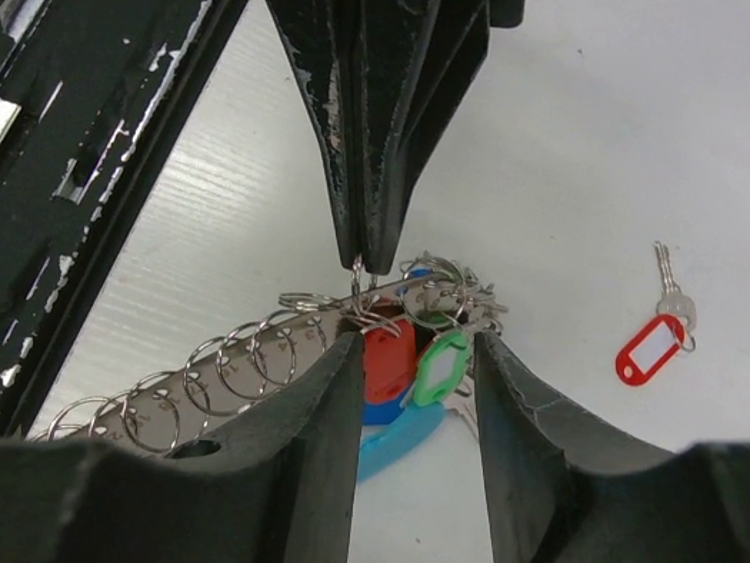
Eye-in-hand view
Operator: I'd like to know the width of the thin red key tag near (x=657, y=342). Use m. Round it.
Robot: 0.02 m.
